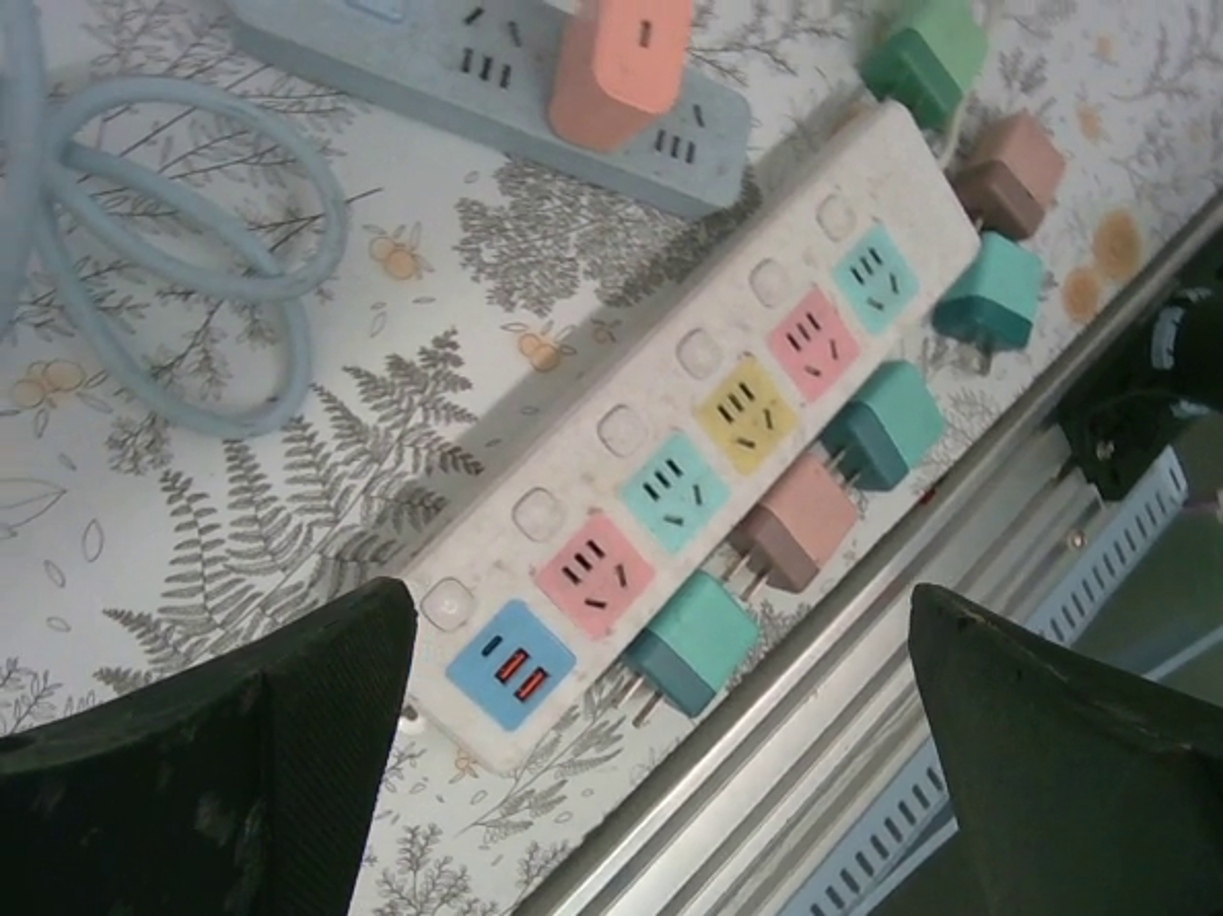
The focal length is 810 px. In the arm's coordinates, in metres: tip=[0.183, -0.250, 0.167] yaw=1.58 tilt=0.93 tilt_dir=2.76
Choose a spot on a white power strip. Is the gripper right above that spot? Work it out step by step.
White power strip: at (556, 567)
Spot straight below the gripper: (484, 540)
Error right in the image ~ 0.026 m
Error up in the image ~ -0.010 m
Image right, in the arm's axes = (cos(yaw), sin(yaw)) = (cos(1.58), sin(1.58)) = (-0.009, 1.000)
Image up, in the arm's axes = (-sin(yaw), cos(yaw)) = (-1.000, -0.009)
Move = error right * image right + error up * image up = 0.026 * (-0.009, 1.000) + (-0.010) * (-1.000, -0.009) = (0.010, 0.026) m
Target = tip + move = (0.183, -0.250) + (0.010, 0.026) = (0.193, -0.224) m
Distance to move = sqrt(0.010**2 + 0.026**2) = 0.028 m
Lined up (within 0.02 m)? 0.028 >= 0.02, so no
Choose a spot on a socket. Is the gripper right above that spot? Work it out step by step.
Socket: at (674, 492)
Spot straight below the gripper: (484, 540)
Error right in the image ~ 0.070 m
Error up in the image ~ 0.014 m
Image right, in the arm's axes = (cos(yaw), sin(yaw)) = (cos(1.58), sin(1.58)) = (-0.009, 1.000)
Image up, in the arm's axes = (-sin(yaw), cos(yaw)) = (-1.000, -0.009)
Move = error right * image right + error up * image up = 0.070 * (-0.009, 1.000) + 0.014 * (-1.000, -0.009) = (-0.015, 0.070) m
Target = tip + move = (0.183, -0.250) + (-0.015, 0.070) = (0.168, -0.180) m
Distance to move = sqrt((-0.015)**2 + 0.070**2) = 0.072 m
Lined up (within 0.02 m)? 0.072 >= 0.02, so no
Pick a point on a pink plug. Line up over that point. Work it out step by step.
Pink plug: at (624, 46)
Spot straight below the gripper: (484, 540)
Error right in the image ~ 0.030 m
Error up in the image ~ 0.146 m
Image right, in the arm's axes = (cos(yaw), sin(yaw)) = (cos(1.58), sin(1.58)) = (-0.009, 1.000)
Image up, in the arm's axes = (-sin(yaw), cos(yaw)) = (-1.000, -0.009)
Move = error right * image right + error up * image up = 0.030 * (-0.009, 1.000) + 0.146 * (-1.000, -0.009) = (-0.146, 0.029) m
Target = tip + move = (0.183, -0.250) + (-0.146, 0.029) = (0.037, -0.221) m
Distance to move = sqrt((-0.146)**2 + 0.029**2) = 0.149 m
Lined up to begin with (within 0.02 m)? 0.149 >= 0.02, so no
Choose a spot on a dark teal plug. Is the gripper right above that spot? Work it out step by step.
Dark teal plug: at (985, 309)
Spot straight below the gripper: (484, 540)
Error right in the image ~ 0.233 m
Error up in the image ~ 0.096 m
Image right, in the arm's axes = (cos(yaw), sin(yaw)) = (cos(1.58), sin(1.58)) = (-0.009, 1.000)
Image up, in the arm's axes = (-sin(yaw), cos(yaw)) = (-1.000, -0.009)
Move = error right * image right + error up * image up = 0.233 * (-0.009, 1.000) + 0.096 * (-1.000, -0.009) = (-0.098, 0.232) m
Target = tip + move = (0.183, -0.250) + (-0.098, 0.232) = (0.085, -0.018) m
Distance to move = sqrt((-0.098)**2 + 0.232**2) = 0.252 m
Lined up (within 0.02 m)? 0.252 >= 0.02, so no
